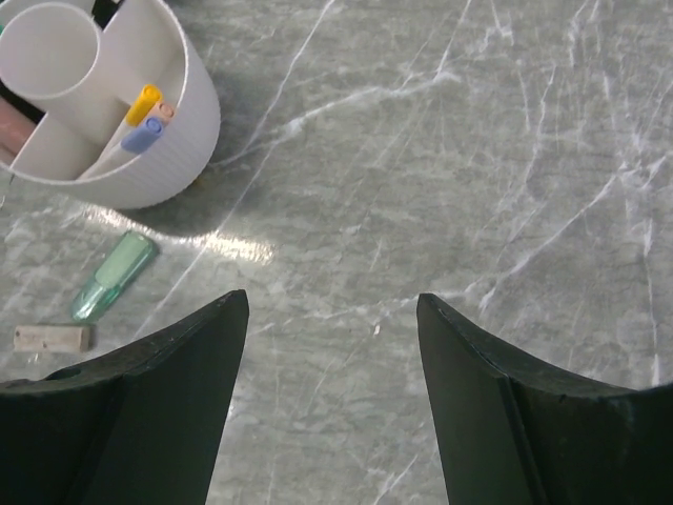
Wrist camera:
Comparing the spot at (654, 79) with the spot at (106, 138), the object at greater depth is the spot at (654, 79).
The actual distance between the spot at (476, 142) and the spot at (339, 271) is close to 16.1 centimeters.
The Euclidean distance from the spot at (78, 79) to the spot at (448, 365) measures 30.7 centimeters.
